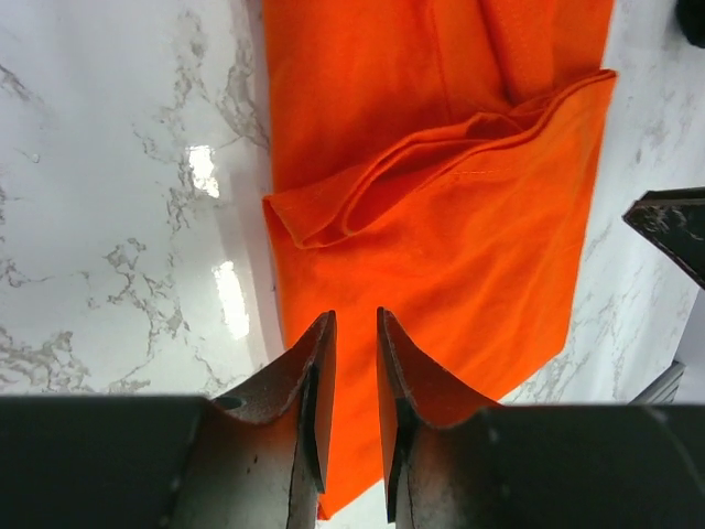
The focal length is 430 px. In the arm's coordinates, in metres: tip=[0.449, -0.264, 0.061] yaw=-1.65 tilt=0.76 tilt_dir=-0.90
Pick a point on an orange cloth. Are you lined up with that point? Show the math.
Orange cloth: pixel (430, 214)
Spot straight below the gripper: (312, 290)
Gap right in the picture ≈ 0.053 m
Gap up in the picture ≈ 0.024 m
Picture right, in the arm's axes = (cos(yaw), sin(yaw)) = (cos(-1.65), sin(-1.65)) = (-0.079, -0.997)
Picture up, in the arm's axes = (-sin(yaw), cos(yaw)) = (0.997, -0.079)
Move = gap right × picture right + gap up × picture up = 0.053 × (-0.079, -0.997) + 0.024 × (0.997, -0.079) = (0.020, -0.055) m
New position = tip + move = (0.449, -0.264) + (0.020, -0.055) = (0.469, -0.319) m
Distance to move = √(0.020² + (-0.055)²) = 0.059 m
Lined up (within 0.02 m)? 0.059 ≥ 0.02, so no
